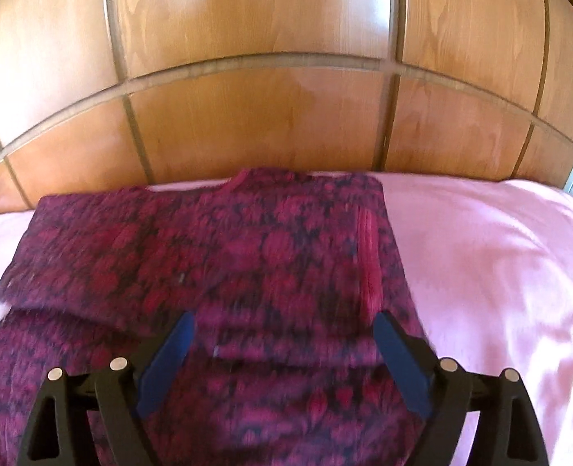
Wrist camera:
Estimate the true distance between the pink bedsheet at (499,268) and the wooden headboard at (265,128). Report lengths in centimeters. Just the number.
34.2

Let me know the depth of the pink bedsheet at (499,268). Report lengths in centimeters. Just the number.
20.2

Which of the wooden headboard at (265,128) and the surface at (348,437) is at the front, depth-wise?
surface at (348,437)

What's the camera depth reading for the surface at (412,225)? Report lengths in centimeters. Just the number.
25.1

